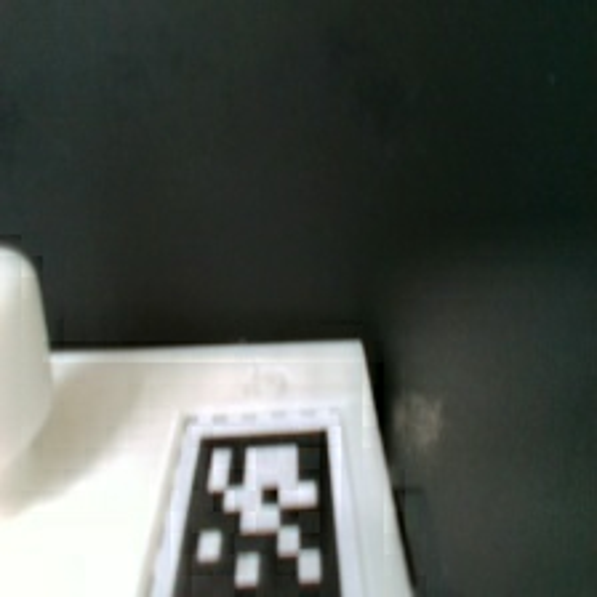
Work out how far the spot at pixel (497, 86) is from the camera's viewpoint. Roughly is fine. 7 cm
Let me know the depth of the spot at pixel (382, 310). Roughly is fine. 8 cm
What's the camera's distance to the spot at pixel (147, 131)? Roughly is fine. 7 cm
